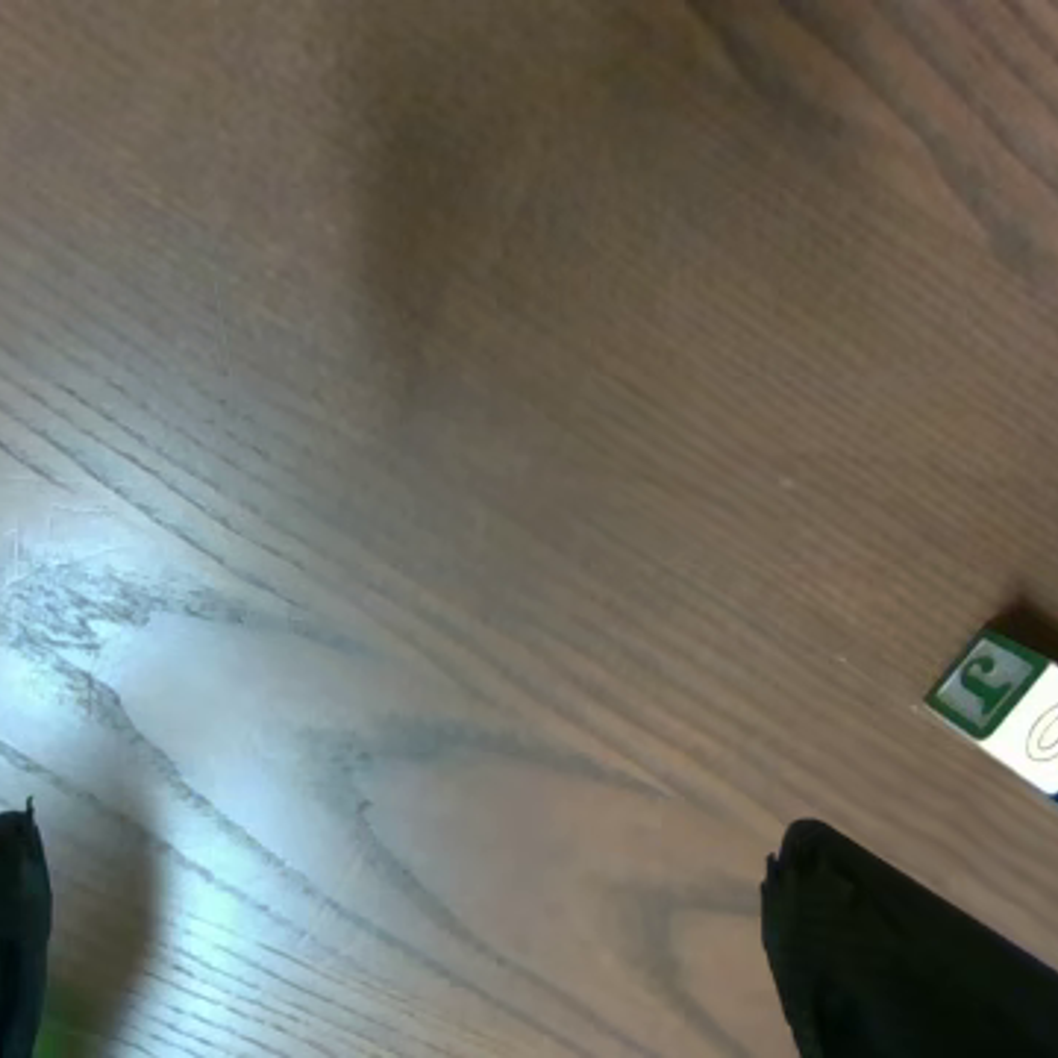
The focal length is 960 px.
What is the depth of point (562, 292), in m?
0.256
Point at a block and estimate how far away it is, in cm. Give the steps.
Location: (1012, 703)
Endpoints: (989, 755), (1056, 665)
Size in the image = sqrt((1056 - 989)^2 + (755 - 665)^2) = 112 px
Physical size: about 3.1 cm
Distance = focal length * physical size / size in the image = 960 * 3.1 / 112 = 26.6 cm
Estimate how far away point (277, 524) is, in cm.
26.2
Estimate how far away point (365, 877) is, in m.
0.289
